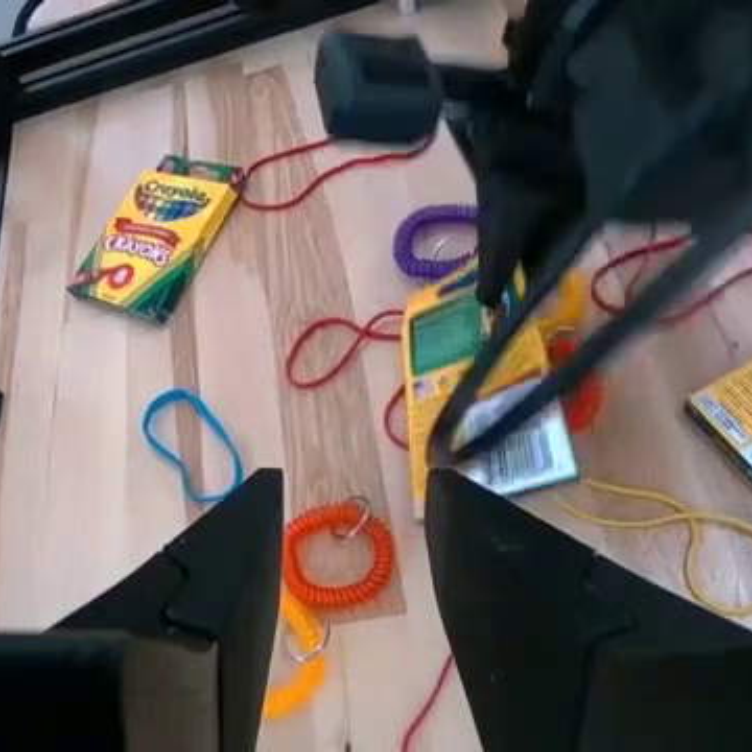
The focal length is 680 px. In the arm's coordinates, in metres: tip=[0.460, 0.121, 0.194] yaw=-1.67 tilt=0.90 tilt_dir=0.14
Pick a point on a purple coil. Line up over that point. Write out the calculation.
Purple coil: at (435, 243)
Where the gripper would land: (453, 654)
Error right in the picture ~ 0.012 m (measured parallel to the ground, though from here the point appears left of the landing spot)
Error up in the picture ~ 0.208 m
Picture right, in the arm's axes = (cos(yaw), sin(yaw)) = (cos(-1.67), sin(-1.67)) = (-0.099, -0.995)
Picture up, in the arm's axes = (-sin(yaw), cos(yaw)) = (0.995, -0.099)
Move = error right * picture right + error up * picture up = 0.012 * (-0.099, -0.995) + 0.208 * (0.995, -0.099) = (0.206, -0.033) m
Target = tip + move = (0.460, 0.121) + (0.206, -0.033) = (0.666, 0.088) m
Length of the move = sqrt(0.206**2 + (-0.033)**2) = 0.209 m
Lined up already (within 0.02 m)? 0.209 >= 0.02, so no
